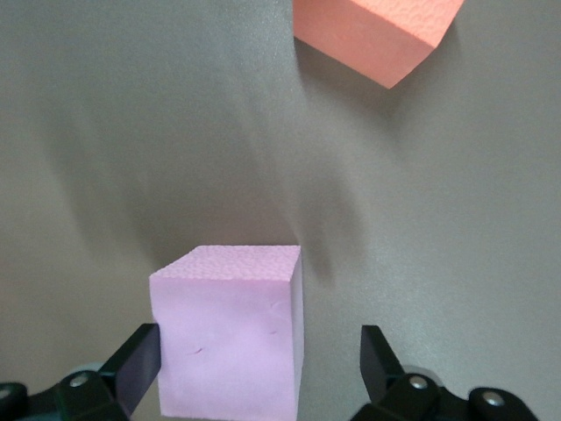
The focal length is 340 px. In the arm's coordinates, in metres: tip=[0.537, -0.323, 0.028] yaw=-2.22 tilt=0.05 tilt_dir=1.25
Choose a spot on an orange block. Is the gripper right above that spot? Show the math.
Orange block: at (377, 36)
Going straight down, the gripper lands at: (261, 342)
Offset right in the image ≈ 0.051 m
Offset up in the image ≈ 0.134 m
Image right, in the arm's axes = (cos(yaw), sin(yaw)) = (cos(-2.22), sin(-2.22)) = (-0.605, -0.797)
Image up, in the arm's axes = (-sin(yaw), cos(yaw)) = (0.797, -0.605)
Move = offset right × image right + offset up × image up = 0.051 × (-0.605, -0.797) + 0.134 × (0.797, -0.605) = (0.076, -0.122) m
Goal = tip + move = (0.537, -0.323) + (0.076, -0.122) = (0.613, -0.445) m
Distance to move = √(0.076² + (-0.122)²) = 0.144 m
Lined up (within 0.02 m)? 0.144 ≥ 0.02, so no
